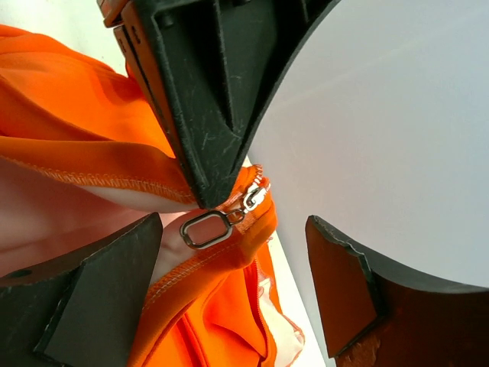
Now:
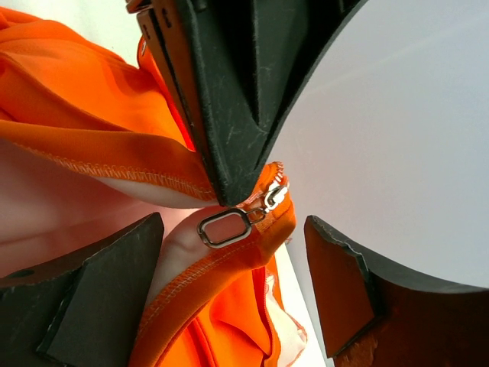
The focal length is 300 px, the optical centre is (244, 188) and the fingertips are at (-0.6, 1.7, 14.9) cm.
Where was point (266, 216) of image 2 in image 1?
[245, 217]
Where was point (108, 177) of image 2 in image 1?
[93, 186]
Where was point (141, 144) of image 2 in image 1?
[123, 152]
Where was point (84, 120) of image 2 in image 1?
[68, 131]
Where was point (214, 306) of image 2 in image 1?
[207, 309]
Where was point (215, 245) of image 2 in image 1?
[199, 246]
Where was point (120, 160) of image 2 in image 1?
[103, 168]
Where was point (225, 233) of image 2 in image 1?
[208, 235]
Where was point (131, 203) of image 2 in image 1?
[123, 210]
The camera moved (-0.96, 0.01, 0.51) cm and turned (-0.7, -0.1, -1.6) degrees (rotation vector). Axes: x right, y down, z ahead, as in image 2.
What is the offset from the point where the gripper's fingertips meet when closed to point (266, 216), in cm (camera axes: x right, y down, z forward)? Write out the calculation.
In image 1: (245, 217)
Lens distortion: small
With the camera's turn undone = (245, 217) rotated by (0.7, 0.1, 1.6) degrees = (245, 213)
Shift in x = 245 − 266 = -21 px
Pixels from centre = 245 − 244 = 1 px
Depth = (focal length × move right − pixels from centre × move ahead) ÷ shift = (300 × (-0.96) − 1 × 0.51) ÷ (-21) = (-288 − 0.51) ÷ (-21) = -288.51 ÷ (-21) = 13.7 cm
Right of the camera = (x − centre x) × depth ÷ focal length = (266 − 244) × 13.7 ÷ 300 = 1.0 cm
Down from the camera = (y − centre y) × depth ÷ focal length = (216 − 188) × 13.7 ÷ 300 = 1.3 cm
Offset = (right, down, depth) − fingertips = (1.0, 1.3, 13.7) − (-0.6, 1.7, 14.9) = (1.6, -0.4, -1.2) cm
Would closing now pinch that exact spot? maybe
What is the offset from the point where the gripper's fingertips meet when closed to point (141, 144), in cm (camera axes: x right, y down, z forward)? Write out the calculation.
In image 1: (123, 152)
Lens distortion: small
With the camera's turn undone = (123, 152) rotated by (0.7, 0.1, 1.6) degrees = (125, 145)
Shift in x = 125 − 141 = -16 px
Pixels from centre = 125 − 244 = -119 px
Depth = (focal length × move right − pixels from centre × move ahead) ÷ shift = (300 × (-0.96) − (-119) × 0.51) ÷ (-16) = (-288 − (-60.69)) ÷ (-16) = -227.31 ÷ (-16) = 14.2 cm
Right of the camera = (x − centre x) × depth ÷ focal length = (141 − 244) × 14.2 ÷ 300 = -4.9 cm
Down from the camera = (y − centre y) × depth ÷ focal length = (144 − 188) × 14.2 ÷ 300 = -2.1 cm
Offset = (right, down, depth) − fingertips = (-4.9, -2.1, 14.2) − (-0.6, 1.7, 14.9) = (-4.3, -3.8, -0.7) cm
Would closing now pinch that exact spot? no
